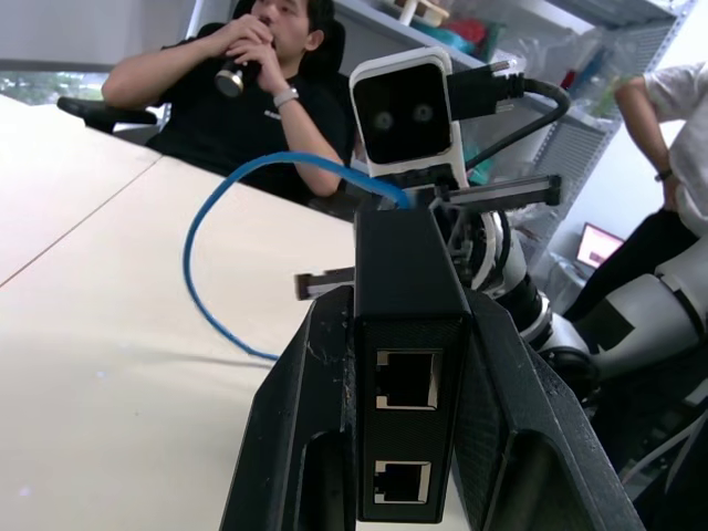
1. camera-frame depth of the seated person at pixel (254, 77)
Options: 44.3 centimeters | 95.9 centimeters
95.9 centimeters
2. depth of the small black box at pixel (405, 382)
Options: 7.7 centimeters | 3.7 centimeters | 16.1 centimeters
7.7 centimeters
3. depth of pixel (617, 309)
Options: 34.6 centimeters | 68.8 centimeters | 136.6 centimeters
34.6 centimeters
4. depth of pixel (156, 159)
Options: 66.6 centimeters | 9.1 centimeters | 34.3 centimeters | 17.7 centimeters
66.6 centimeters
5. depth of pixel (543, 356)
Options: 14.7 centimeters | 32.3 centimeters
32.3 centimeters
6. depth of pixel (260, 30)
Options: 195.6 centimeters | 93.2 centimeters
93.2 centimeters
